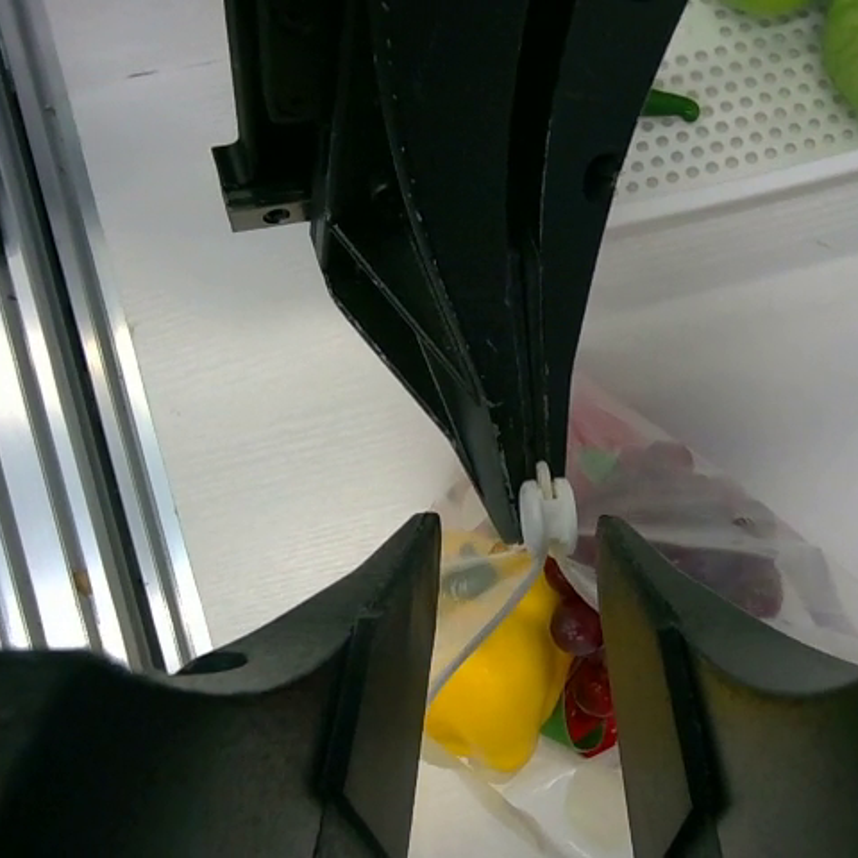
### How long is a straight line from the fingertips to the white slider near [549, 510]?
8 mm

